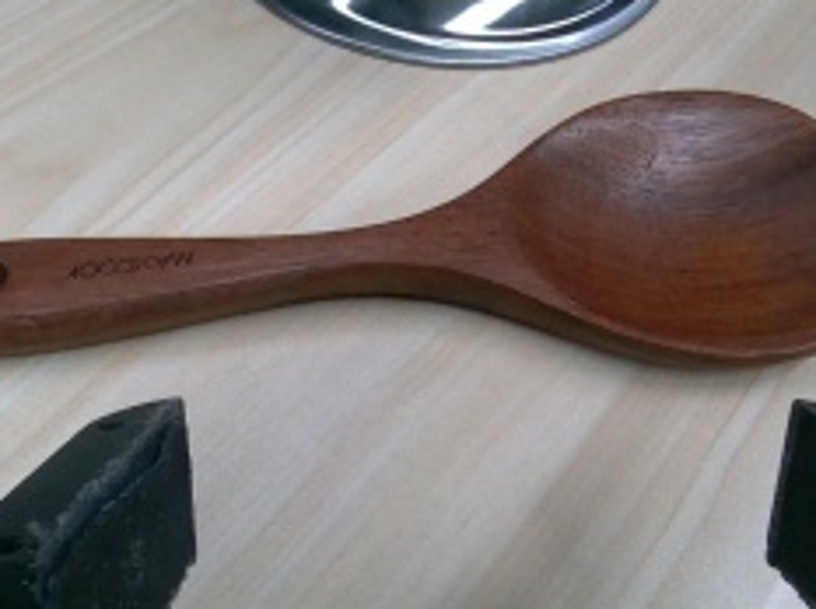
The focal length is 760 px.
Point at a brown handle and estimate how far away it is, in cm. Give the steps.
Position in the image: (12, 299)
Edge pixels: (159, 240), (165, 328)
Size in pixels = √((165 - 159)² + (328 - 240)²) = 88 px
Physical size ≈ 1.8 cm
Distance = focal length · physical size / size in pixels = 760 · 1.8 / 88 = 15.5 cm
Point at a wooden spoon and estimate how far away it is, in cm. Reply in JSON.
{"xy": [677, 236], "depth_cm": 17.7}
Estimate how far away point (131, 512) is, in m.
0.077
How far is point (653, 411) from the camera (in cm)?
16.3
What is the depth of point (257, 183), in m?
0.182
